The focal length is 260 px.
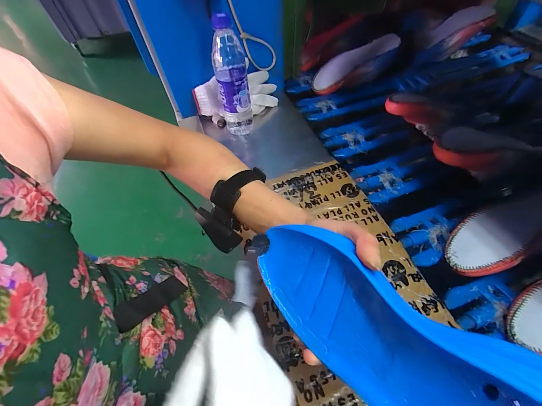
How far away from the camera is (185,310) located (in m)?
0.387

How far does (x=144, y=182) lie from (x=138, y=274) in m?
1.036

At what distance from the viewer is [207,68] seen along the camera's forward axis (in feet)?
1.887

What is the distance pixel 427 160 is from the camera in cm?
56.6

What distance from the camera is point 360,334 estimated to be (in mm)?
207

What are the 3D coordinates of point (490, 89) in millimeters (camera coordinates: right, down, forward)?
(591, -306, 690)

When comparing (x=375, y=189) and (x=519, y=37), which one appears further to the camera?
(x=519, y=37)

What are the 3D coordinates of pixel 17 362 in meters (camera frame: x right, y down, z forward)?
(-0.139, 0.087, 0.140)

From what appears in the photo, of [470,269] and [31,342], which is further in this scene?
[470,269]

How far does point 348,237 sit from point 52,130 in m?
0.270

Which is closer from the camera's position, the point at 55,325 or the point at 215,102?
the point at 55,325

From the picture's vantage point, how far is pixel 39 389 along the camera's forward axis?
153 millimetres

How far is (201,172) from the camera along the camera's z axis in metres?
0.324

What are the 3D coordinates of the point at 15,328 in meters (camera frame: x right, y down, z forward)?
(-0.140, 0.069, 0.140)

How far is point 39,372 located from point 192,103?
592 millimetres

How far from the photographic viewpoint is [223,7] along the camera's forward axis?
483 millimetres

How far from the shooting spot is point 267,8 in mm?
611

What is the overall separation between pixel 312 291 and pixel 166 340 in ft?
0.688

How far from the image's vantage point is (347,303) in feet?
0.723

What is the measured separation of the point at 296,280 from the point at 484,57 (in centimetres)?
96.3

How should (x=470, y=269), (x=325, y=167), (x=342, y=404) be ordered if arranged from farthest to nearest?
(x=325, y=167) → (x=470, y=269) → (x=342, y=404)

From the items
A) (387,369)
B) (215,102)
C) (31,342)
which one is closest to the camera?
(31,342)

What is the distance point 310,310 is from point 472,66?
922 mm
